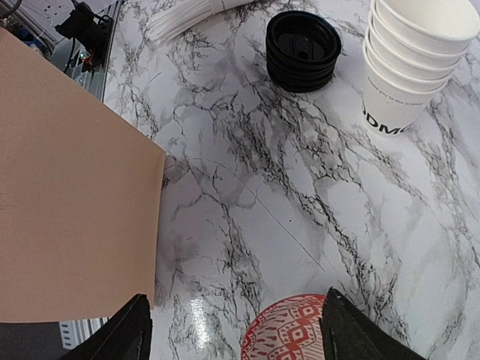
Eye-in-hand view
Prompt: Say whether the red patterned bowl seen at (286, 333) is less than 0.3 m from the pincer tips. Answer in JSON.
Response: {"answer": true}

